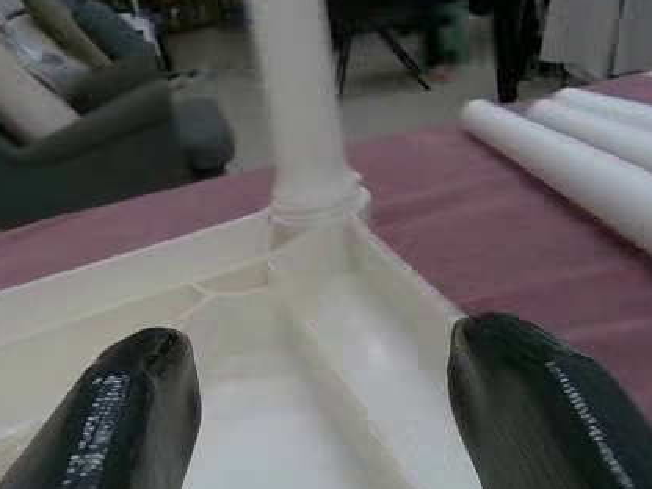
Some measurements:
**How far into the scene is the point at [337, 146], counting from the camera?
A. 323 millimeters
B. 192 millimeters**
A

**Between the point at [640, 438] and the point at [612, 102], what's closest to the camera?
A. the point at [612, 102]
B. the point at [640, 438]**
B

**Depth estimate for the point at [268, 380], please.
A. 275 millimeters
B. 548 millimeters**
A

